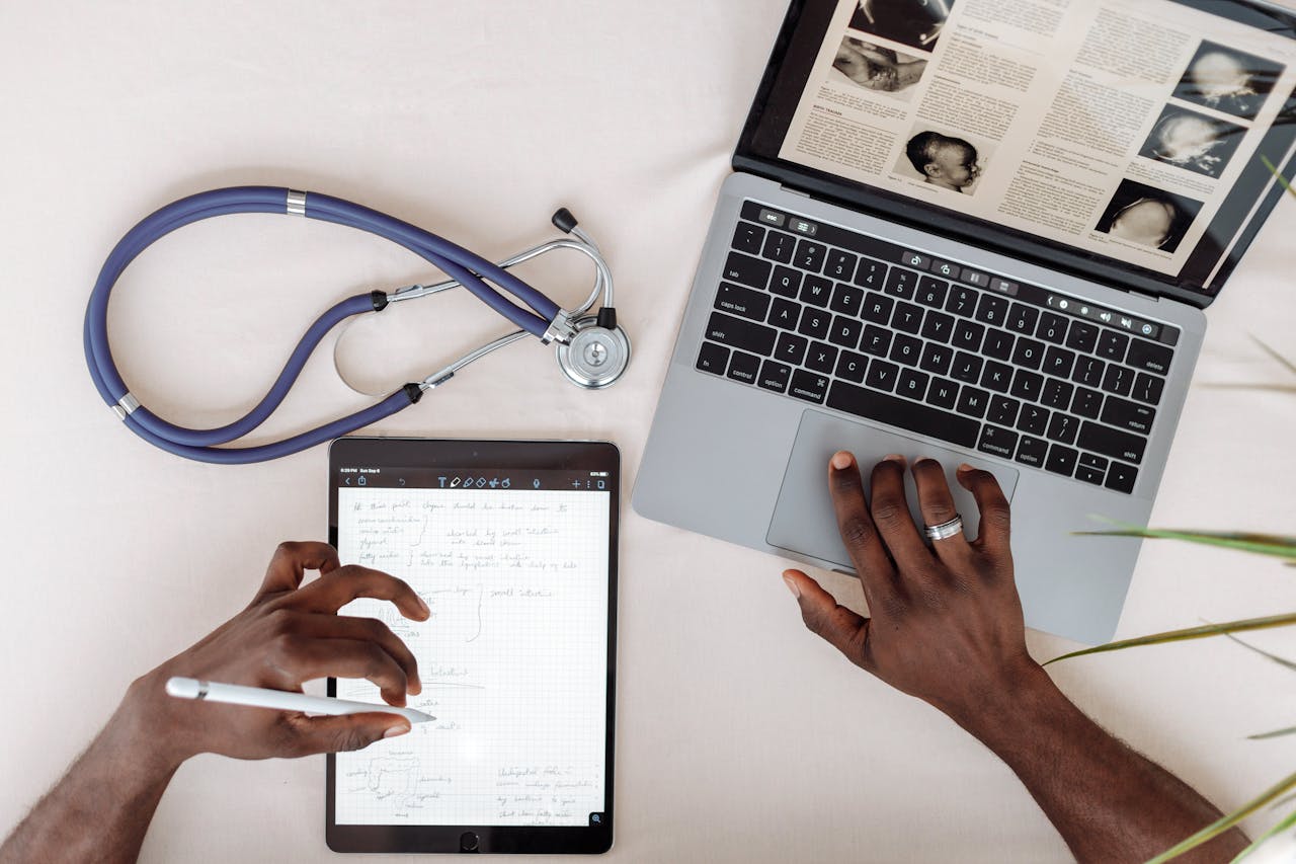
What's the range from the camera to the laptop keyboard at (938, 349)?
732mm
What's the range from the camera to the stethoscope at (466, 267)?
728mm
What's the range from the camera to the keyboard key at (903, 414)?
731mm
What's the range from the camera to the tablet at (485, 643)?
734mm
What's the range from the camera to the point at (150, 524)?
745mm
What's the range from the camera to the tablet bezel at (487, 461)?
739mm
